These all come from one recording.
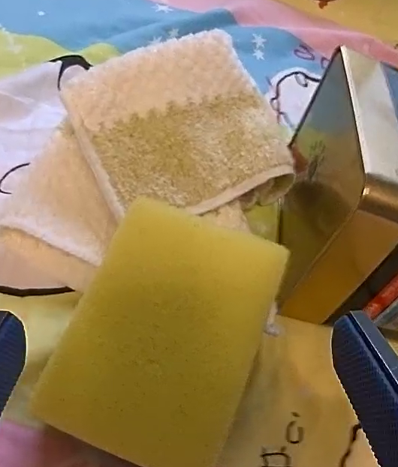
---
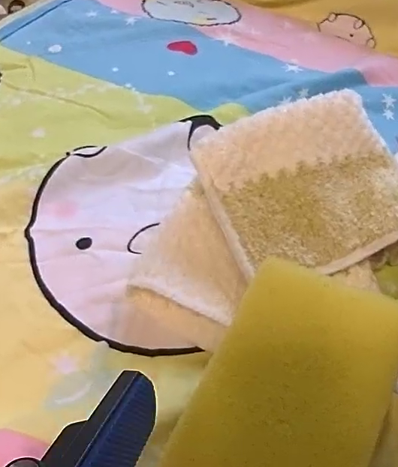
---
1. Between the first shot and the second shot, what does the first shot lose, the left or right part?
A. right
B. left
B
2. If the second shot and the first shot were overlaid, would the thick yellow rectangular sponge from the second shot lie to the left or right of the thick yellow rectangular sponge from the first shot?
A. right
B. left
A
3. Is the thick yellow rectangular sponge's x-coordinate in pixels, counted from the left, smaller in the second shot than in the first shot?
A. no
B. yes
A
